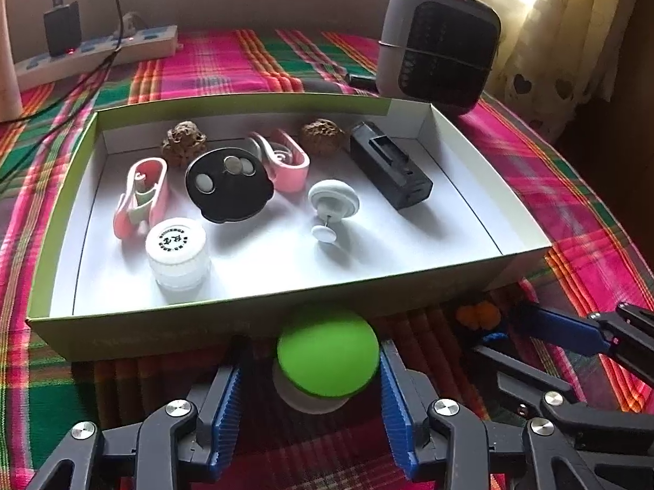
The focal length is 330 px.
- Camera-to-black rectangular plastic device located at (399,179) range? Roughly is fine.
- 184 millimetres
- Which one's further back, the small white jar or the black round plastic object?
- The black round plastic object
